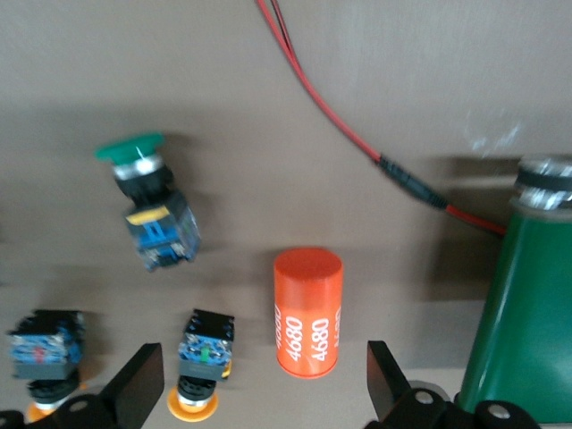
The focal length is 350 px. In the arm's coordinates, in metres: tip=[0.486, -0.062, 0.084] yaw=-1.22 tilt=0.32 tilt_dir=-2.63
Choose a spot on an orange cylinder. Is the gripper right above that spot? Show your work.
Orange cylinder: pixel (308, 273)
Going straight down, the gripper lands at: (266, 252)
Error right in the picture ≈ 0.027 m
Error up in the picture ≈ 0.003 m
Picture right, in the arm's axes = (cos(yaw), sin(yaw)) = (cos(-1.22), sin(-1.22)) = (0.344, -0.939)
Picture up, in the arm's axes = (-sin(yaw), cos(yaw)) = (0.939, 0.344)
Move = error right * picture right + error up * picture up = 0.027 * (0.344, -0.939) + 0.003 * (0.939, 0.344) = (0.012, -0.024) m
Goal = tip + move = (0.486, -0.062) + (0.012, -0.024) = (0.498, -0.086) m
Length of the move = sqrt(0.012^2 + (-0.024)^2) = 0.027 m
Lined up (within 0.02 m)? 0.027 >= 0.02, so no
